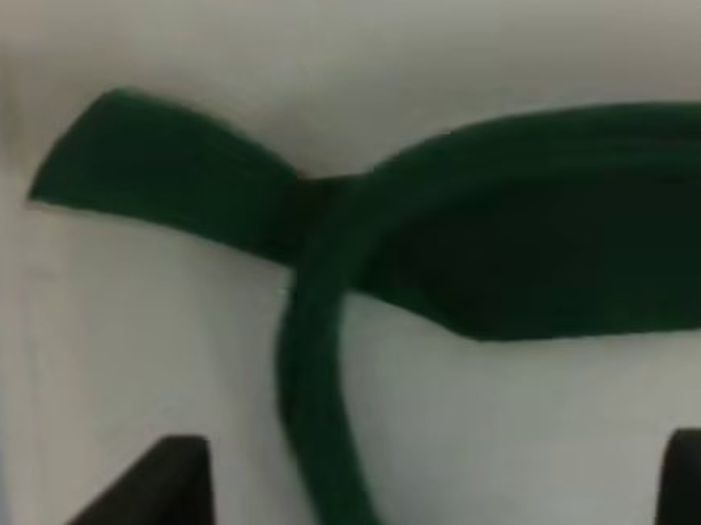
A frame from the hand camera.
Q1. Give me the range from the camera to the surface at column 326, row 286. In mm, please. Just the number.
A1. 259

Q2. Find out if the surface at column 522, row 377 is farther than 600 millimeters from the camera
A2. No.

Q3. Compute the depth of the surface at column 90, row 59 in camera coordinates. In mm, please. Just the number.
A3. 262

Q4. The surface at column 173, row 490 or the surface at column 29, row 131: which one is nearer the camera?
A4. surface at column 173, row 490

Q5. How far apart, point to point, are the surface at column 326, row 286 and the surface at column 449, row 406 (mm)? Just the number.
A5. 47

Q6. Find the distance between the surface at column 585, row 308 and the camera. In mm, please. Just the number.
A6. 252

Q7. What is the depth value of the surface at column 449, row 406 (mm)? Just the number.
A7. 264

